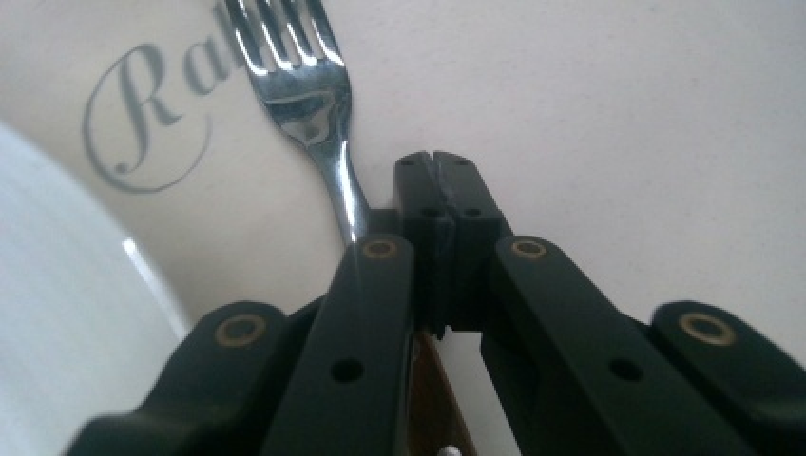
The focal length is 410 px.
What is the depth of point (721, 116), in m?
0.12
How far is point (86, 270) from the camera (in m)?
0.07
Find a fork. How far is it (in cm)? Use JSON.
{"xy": [297, 71], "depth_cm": 10.9}
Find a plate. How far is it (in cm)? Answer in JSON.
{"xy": [94, 323], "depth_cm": 7.0}
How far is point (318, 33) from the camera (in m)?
0.11
